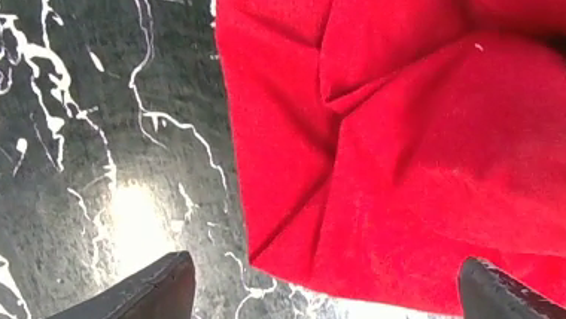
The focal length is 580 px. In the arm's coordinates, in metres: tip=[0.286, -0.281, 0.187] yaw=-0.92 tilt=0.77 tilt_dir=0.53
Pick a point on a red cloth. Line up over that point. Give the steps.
Red cloth: pixel (359, 93)
Where the gripper would land: (294, 200)
Gap right in the image ≈ 0.034 m
Gap up in the image ≈ 0.057 m
Image right, in the arm's axes = (cos(yaw), sin(yaw)) = (cos(-0.92), sin(-0.92)) = (0.606, -0.796)
Image up, in the arm's axes = (-sin(yaw), cos(yaw)) = (0.796, 0.606)
Move = gap right × image right + gap up × image up = 0.034 × (0.606, -0.796) + 0.057 × (0.796, 0.606) = (0.066, 0.007) m
New position = tip + move = (0.286, -0.281) + (0.066, 0.007) = (0.352, -0.274) m
Distance to move = √(0.066² + 0.007²) = 0.066 m
Lined up to begin with (within 0.02 m)? 0.066 ≥ 0.02, so no
